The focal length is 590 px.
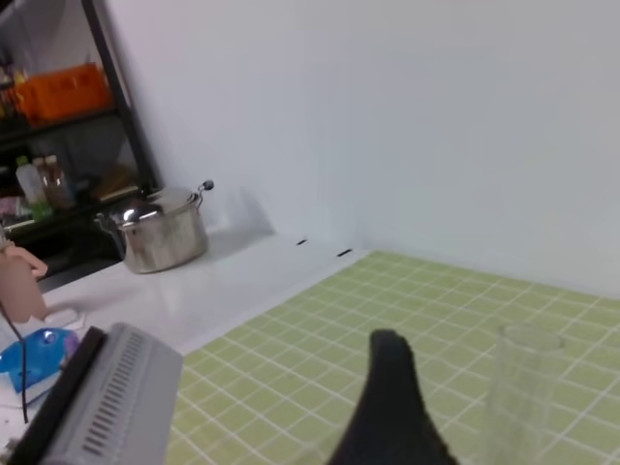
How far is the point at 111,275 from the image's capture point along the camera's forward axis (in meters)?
1.348

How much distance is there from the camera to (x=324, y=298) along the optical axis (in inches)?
37.51

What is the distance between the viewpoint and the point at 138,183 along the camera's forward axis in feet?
6.217

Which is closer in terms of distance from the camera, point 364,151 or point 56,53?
point 364,151

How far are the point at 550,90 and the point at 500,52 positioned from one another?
0.082m

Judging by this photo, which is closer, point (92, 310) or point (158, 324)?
point (158, 324)

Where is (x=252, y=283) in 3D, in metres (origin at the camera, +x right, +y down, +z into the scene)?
(-0.090, 0.066, 1.110)

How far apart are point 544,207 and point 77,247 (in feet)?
5.568

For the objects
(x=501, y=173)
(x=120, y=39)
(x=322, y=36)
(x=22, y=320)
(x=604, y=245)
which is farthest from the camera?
(x=120, y=39)

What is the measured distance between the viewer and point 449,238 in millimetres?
944

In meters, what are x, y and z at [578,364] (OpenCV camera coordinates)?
(0.303, 0.126, 0.646)

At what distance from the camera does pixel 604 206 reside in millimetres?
721

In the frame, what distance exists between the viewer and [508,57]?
0.743m

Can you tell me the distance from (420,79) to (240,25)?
475 mm

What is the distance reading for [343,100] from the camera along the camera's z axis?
40.14 inches

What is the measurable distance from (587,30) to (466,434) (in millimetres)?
455

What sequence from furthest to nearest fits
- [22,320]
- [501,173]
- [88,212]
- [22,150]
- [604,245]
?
[22,150]
[88,212]
[22,320]
[501,173]
[604,245]

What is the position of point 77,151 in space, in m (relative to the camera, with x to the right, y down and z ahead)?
(-0.878, -0.382, 2.333)

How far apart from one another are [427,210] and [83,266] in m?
1.295

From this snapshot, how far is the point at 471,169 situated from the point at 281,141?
18.74 inches

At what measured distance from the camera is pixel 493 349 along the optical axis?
708mm

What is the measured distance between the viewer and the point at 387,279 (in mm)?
969

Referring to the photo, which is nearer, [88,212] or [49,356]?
[49,356]
